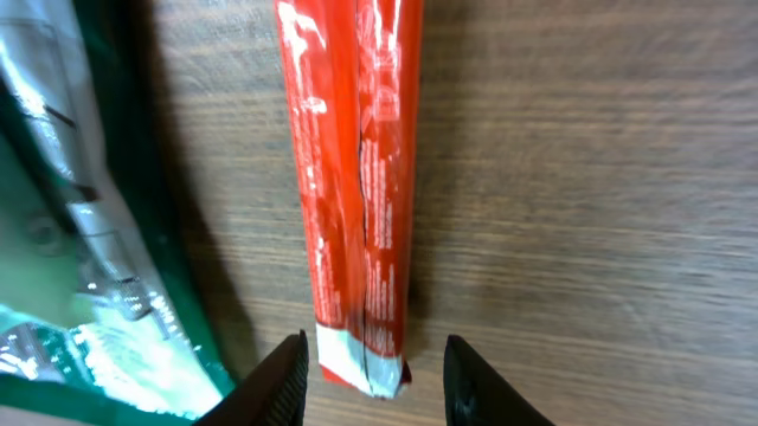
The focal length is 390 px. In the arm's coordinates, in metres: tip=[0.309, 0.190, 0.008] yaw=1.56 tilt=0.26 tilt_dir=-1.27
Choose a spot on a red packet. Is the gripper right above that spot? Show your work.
Red packet: pixel (351, 40)
Spot straight below the gripper: (377, 343)
Offset right in the image ≈ -0.007 m
Offset up in the image ≈ 0.070 m
Image right, in the arm's axes = (cos(yaw), sin(yaw)) = (cos(1.56), sin(1.56)) = (0.011, 1.000)
Image up, in the arm's axes = (-sin(yaw), cos(yaw)) = (-1.000, 0.011)
Move = offset right × image right + offset up × image up = -0.007 × (0.011, 1.000) + 0.070 × (-1.000, 0.011) = (-0.070, -0.006) m
Goal = tip + move = (0.309, 0.190) + (-0.070, -0.006) = (0.239, 0.184) m
Distance to move = √((-0.070)² + (-0.006)²) = 0.070 m
Lined up (within 0.02 m)? 0.070 ≥ 0.02, so no
